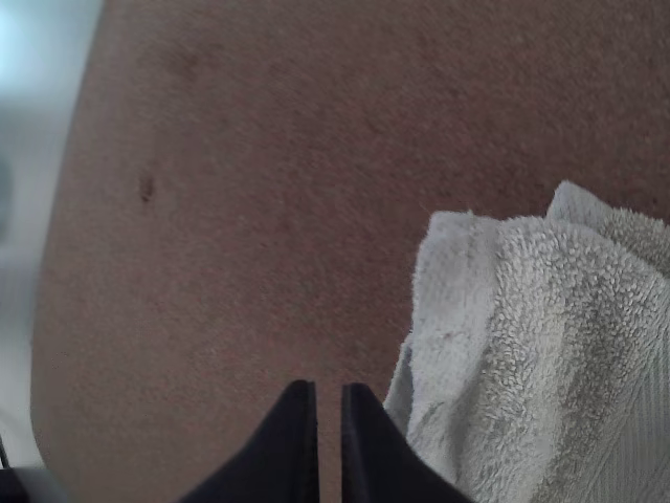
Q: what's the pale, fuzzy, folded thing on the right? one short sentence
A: it's a folded terry cloth towel.
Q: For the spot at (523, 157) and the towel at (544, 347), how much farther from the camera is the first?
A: 3.3 centimetres
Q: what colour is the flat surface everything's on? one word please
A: brown
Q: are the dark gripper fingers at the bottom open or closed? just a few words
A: slightly open, small gap
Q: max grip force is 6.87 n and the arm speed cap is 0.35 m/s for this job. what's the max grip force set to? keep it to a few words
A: 6.87 n
